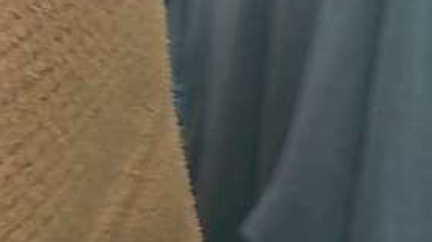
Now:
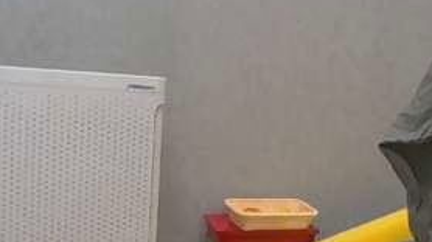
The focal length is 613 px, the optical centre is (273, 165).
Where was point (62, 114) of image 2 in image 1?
out of view
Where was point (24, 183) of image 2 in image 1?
out of view
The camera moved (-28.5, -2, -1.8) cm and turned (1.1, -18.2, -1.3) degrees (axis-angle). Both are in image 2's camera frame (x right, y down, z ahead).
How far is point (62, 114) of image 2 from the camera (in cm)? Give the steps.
Match in image 1: out of view, so can't triangulate
Depth ~ 122.9 cm
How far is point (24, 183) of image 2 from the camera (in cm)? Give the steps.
Match in image 1: out of view, so can't triangulate
Depth ~ 121.6 cm
